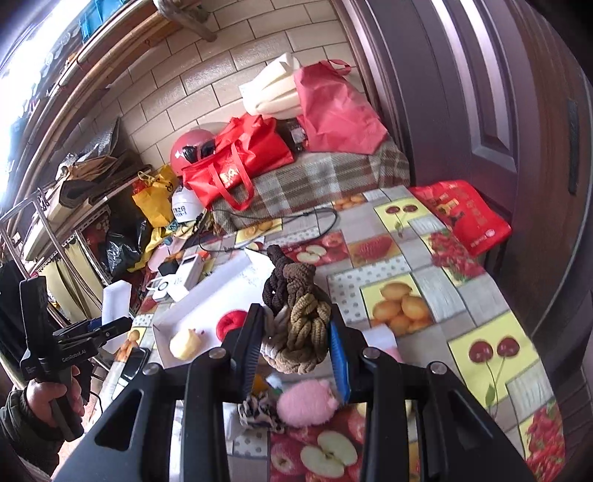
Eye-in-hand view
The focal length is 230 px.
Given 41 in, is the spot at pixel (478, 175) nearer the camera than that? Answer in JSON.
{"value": true}

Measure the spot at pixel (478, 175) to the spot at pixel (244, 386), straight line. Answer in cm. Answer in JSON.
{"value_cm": 81.7}

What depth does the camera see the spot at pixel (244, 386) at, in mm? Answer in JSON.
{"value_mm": 67}

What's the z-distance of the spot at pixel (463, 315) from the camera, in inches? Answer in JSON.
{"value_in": 10.5}

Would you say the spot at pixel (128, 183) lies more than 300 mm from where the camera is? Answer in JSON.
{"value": true}

